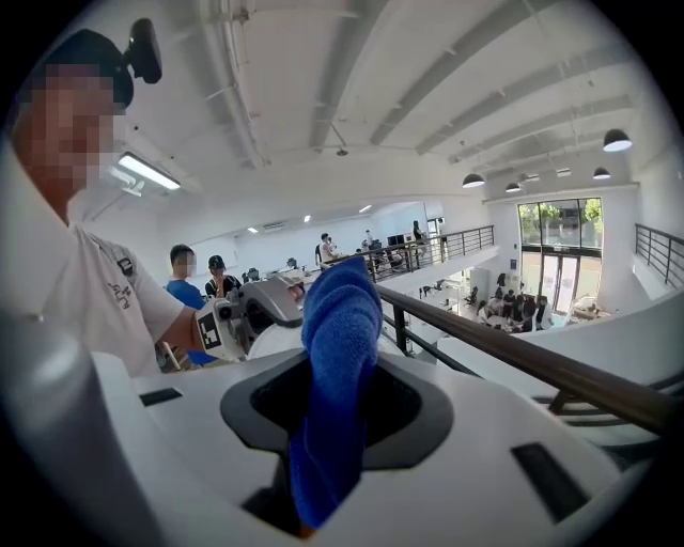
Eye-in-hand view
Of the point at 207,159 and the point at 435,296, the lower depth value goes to the point at 207,159.
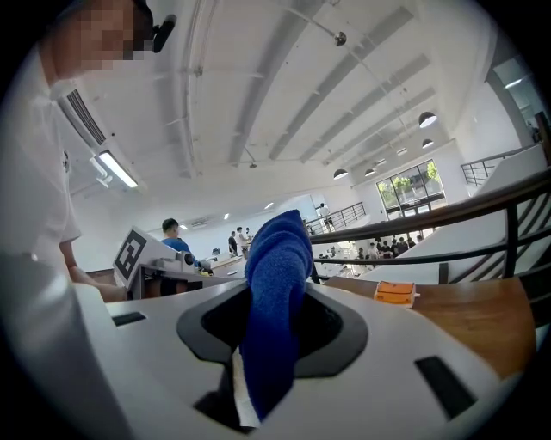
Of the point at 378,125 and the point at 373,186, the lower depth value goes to the point at 378,125.
